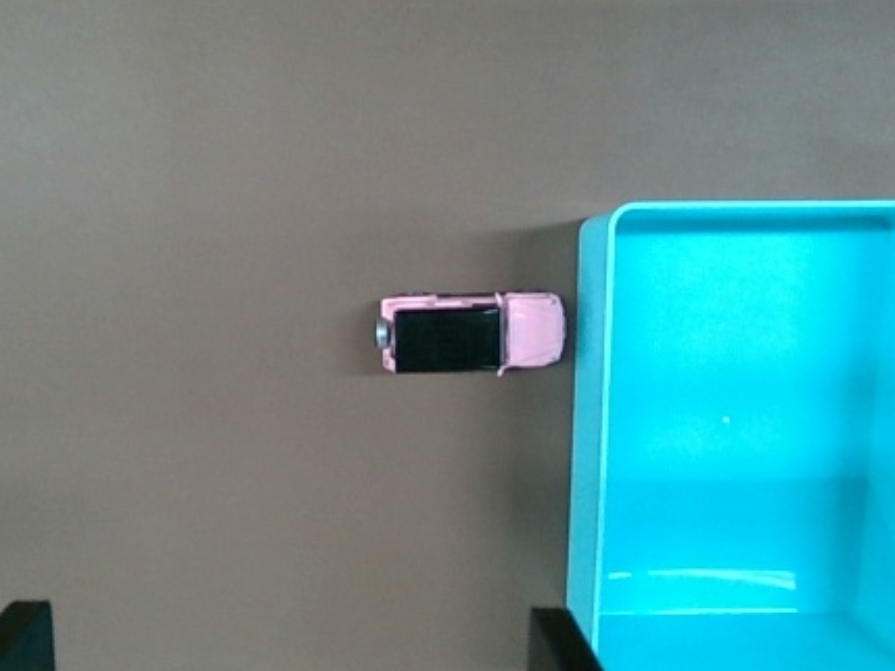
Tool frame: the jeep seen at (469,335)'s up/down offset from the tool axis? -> 1.1 cm up.
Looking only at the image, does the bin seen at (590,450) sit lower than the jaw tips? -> No.
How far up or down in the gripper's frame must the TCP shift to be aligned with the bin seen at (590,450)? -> 6.1 cm down.
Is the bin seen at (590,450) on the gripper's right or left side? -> Right.
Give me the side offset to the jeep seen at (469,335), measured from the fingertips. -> 9.2 cm right.
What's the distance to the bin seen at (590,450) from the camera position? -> Around 52.0 cm.
